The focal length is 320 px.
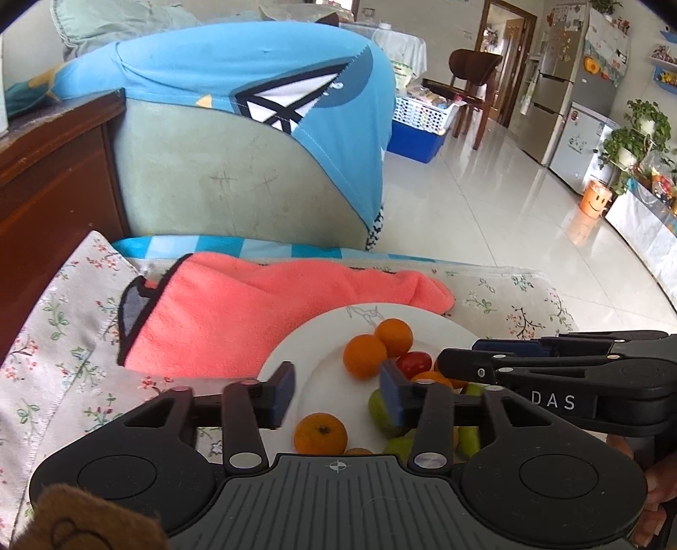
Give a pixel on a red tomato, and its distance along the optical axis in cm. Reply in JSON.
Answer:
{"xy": [414, 364], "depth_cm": 22.1}

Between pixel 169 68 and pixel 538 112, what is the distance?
3.44 metres

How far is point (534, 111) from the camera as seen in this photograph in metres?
2.42

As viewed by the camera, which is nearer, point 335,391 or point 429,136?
point 335,391

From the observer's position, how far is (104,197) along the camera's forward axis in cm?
27.9

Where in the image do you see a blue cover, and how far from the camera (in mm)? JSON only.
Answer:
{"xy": [218, 67], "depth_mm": 228}

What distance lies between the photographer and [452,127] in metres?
2.35

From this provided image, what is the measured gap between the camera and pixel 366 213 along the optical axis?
347 millimetres

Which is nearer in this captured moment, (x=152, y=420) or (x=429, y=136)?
(x=152, y=420)

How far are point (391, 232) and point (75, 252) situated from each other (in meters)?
0.93

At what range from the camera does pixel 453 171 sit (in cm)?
163.0

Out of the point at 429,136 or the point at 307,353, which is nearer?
the point at 307,353

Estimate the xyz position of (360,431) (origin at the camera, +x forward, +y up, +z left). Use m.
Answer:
(0.199, -0.094, -0.014)

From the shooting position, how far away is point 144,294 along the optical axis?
0.729 feet

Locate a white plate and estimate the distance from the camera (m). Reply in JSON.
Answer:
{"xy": [322, 339], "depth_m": 0.239}

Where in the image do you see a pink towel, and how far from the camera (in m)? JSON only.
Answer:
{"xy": [237, 309], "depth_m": 0.232}

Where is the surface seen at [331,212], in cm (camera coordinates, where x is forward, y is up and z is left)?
(33.8, 8.8, 0.8)

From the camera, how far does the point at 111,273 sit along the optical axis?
262 millimetres

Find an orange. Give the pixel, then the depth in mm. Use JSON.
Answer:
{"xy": [320, 434], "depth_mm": 165}

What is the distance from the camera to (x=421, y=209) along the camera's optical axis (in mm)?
1195

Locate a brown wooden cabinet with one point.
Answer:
(51,178)

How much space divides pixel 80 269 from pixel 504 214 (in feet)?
5.12

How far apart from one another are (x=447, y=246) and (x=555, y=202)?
1.39 m
